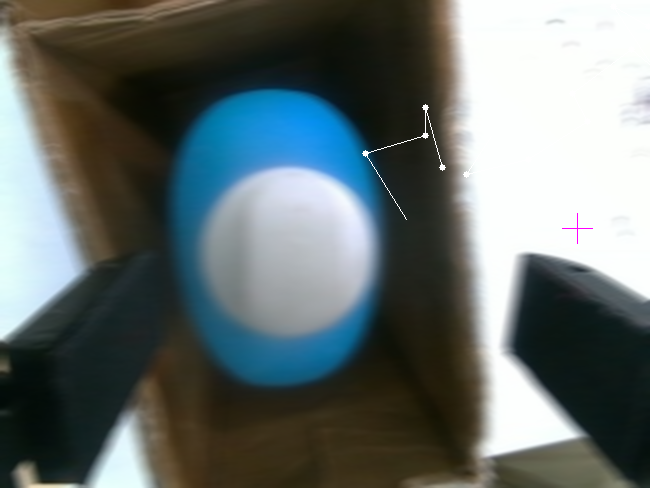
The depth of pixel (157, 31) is 113 millimetres.
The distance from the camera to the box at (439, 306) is 137 millimetres.
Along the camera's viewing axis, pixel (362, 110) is 183 millimetres out.
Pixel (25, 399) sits 59 millimetres from the camera.
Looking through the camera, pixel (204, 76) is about 210 millimetres away.
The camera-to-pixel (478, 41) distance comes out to 271 millimetres.
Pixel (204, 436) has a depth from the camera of 154 millimetres.
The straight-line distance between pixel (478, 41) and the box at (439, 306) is 202 millimetres.
